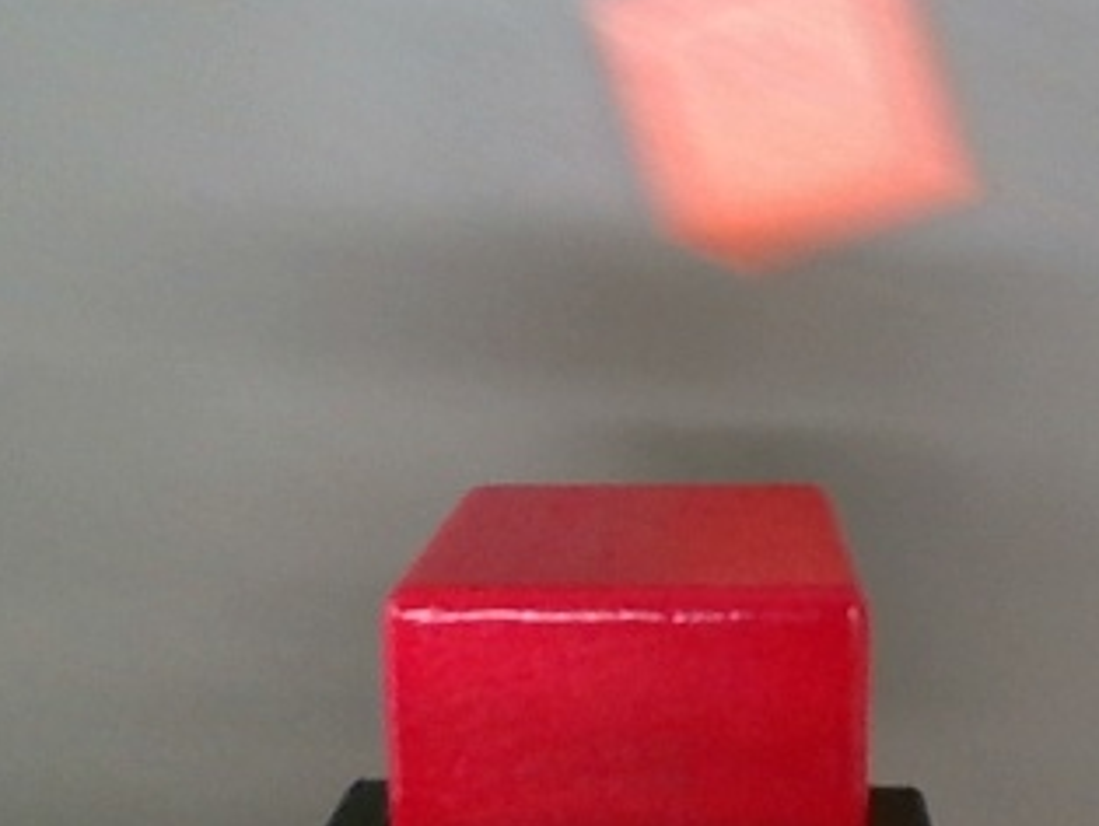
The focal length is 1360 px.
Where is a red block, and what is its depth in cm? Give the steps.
Pixel: (624, 663)
Endpoints: (390, 757), (866, 757)
Apparent size = 866 - 390 = 476 px
Real size ≈ 4.9 cm
Depth = focal length · real size / apparent size = 1360 · 4.9 / 476 = 14.0 cm
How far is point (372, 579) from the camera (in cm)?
31.8
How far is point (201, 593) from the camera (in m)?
0.317
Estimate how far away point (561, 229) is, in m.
0.303
